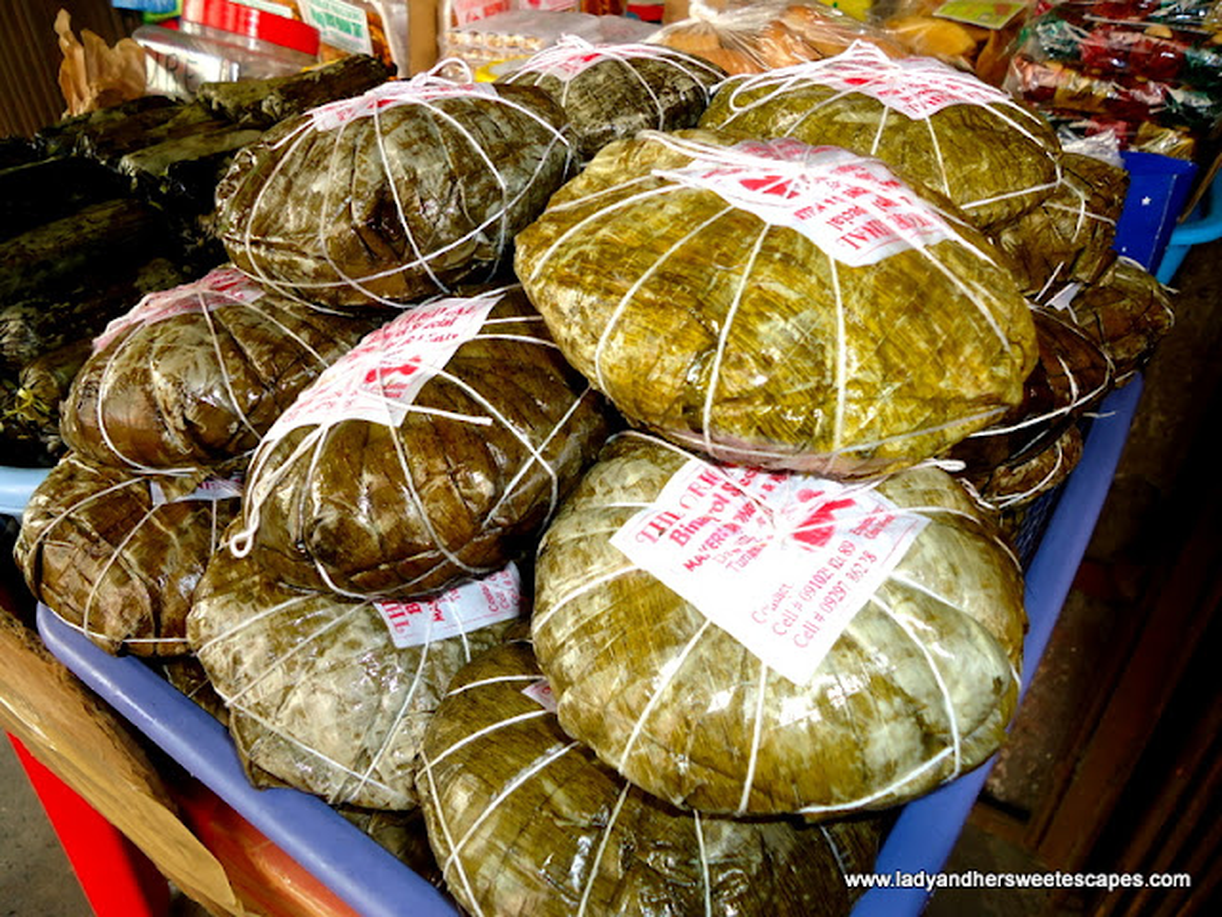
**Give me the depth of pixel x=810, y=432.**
381 mm

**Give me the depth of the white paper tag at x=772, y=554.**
404 mm

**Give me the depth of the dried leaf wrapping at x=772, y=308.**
386 mm

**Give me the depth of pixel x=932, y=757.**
385 mm

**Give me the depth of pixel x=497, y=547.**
452 mm

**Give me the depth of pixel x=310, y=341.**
535 mm

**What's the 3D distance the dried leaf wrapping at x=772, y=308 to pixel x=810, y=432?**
47 mm

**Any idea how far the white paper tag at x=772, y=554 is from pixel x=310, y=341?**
266 mm

